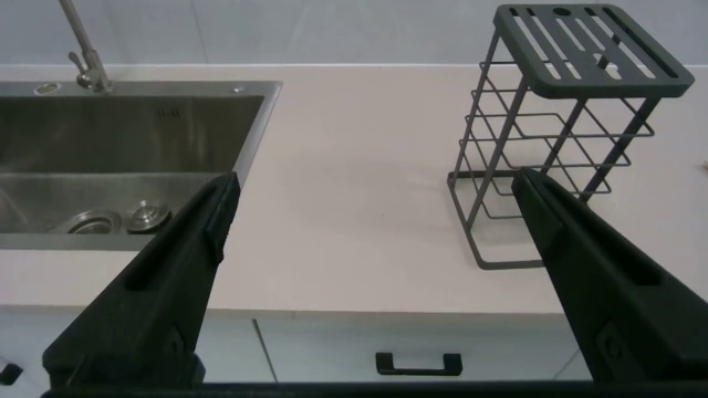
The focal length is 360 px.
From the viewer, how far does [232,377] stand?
0.453 metres

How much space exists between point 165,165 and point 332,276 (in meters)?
0.513

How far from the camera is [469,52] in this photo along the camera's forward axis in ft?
2.453

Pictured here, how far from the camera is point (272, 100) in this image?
0.622 metres

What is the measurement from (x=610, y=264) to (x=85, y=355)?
0.111 m

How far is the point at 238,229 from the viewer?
0.400 metres

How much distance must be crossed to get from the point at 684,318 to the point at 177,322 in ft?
0.347

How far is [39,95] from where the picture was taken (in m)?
0.636

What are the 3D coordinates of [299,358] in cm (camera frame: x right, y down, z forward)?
(-6.2, 17.9, 41.6)

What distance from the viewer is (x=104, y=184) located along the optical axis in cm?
69.3

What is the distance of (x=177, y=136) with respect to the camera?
67.4cm

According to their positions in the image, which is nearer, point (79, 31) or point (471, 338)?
point (471, 338)

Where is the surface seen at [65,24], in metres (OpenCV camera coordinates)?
(-0.552, -0.344, 0.690)

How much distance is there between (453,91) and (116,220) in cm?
63.7

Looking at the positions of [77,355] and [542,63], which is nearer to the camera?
[77,355]

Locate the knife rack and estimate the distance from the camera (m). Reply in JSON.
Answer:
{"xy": [586, 45], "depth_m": 0.281}

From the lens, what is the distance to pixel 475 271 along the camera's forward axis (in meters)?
0.361

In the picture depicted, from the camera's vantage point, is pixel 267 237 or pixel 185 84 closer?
pixel 267 237
